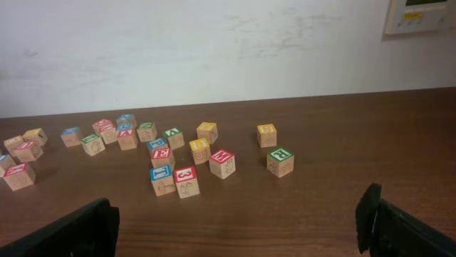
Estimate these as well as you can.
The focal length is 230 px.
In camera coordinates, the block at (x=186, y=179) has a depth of 12.9 inches.
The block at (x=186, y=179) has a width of 1.2 inches.
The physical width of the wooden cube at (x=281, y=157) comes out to 1.5 inches.
